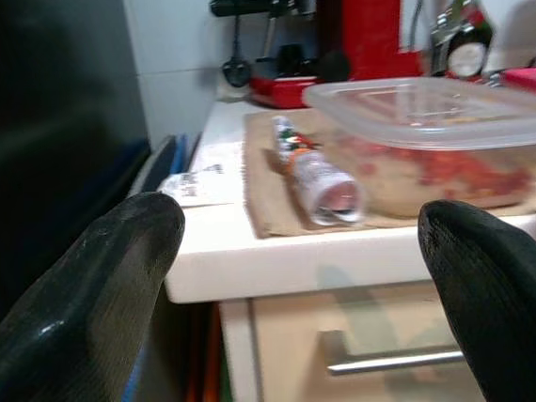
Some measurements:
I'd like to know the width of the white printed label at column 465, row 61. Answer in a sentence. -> It's about 6.1 cm across.
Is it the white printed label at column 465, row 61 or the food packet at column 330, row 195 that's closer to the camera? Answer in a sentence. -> I'd say the food packet.
